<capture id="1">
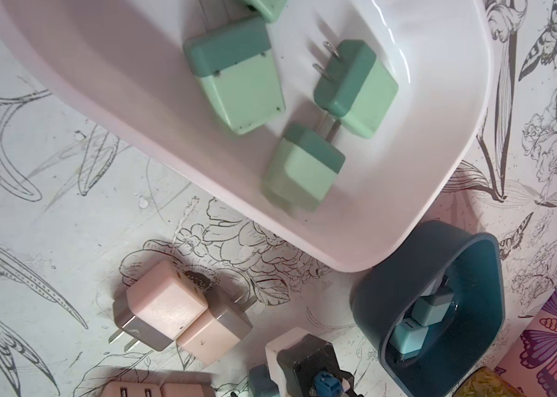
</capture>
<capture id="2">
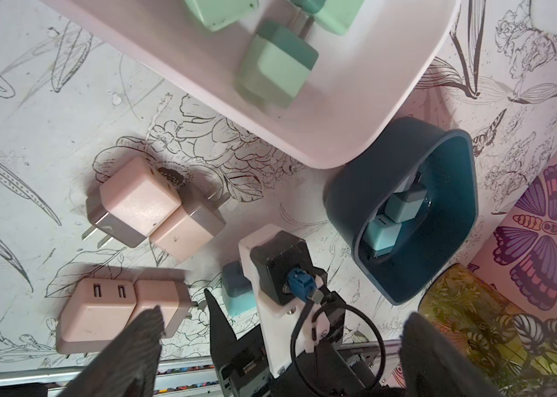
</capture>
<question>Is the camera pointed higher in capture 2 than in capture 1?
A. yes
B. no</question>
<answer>B.</answer>
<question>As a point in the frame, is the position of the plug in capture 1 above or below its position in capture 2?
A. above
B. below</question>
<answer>B.</answer>
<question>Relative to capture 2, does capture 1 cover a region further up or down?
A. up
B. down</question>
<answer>A.</answer>
